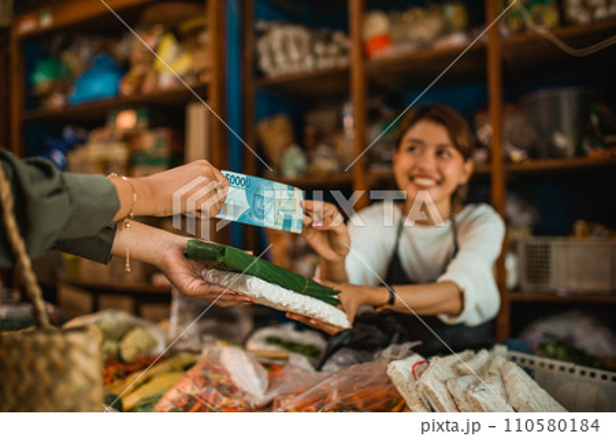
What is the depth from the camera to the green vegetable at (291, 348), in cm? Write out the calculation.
Opposite edges: (266, 341), (321, 353)
Actual size across the view ≈ 16.0 cm
Size in pixels = √((321 - 266)² + (353 - 341)²) = 56 px
Focal length ≈ 490 px
Depth = focal length · actual size / size in pixels = 490 · 16.0 / 56 = 140.0 cm
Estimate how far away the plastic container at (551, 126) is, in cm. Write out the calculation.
Opposite edges: (519, 103), (590, 103)
Actual size across the view ≈ 27.4 cm
Size in pixels = 590 - 519 = 71 px
Depth = focal length · actual size / size in pixels = 490 · 27.4 / 71 = 189.1 cm
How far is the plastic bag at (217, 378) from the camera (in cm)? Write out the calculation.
Opposite edges: (156, 404), (266, 403)
Actual size across the view ≈ 25.1 cm
Size in pixels = √((266 - 156)² + (404 - 403)²) = 110 px
Depth = focal length · actual size / size in pixels = 490 · 25.1 / 110 = 111.8 cm
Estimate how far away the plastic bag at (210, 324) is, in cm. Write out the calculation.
Opposite edges: (169, 321), (253, 321)
Actual size across the view ≈ 32.4 cm
Size in pixels = 253 - 169 = 84 px
Depth = focal length · actual size / size in pixels = 490 · 32.4 / 84 = 189.0 cm
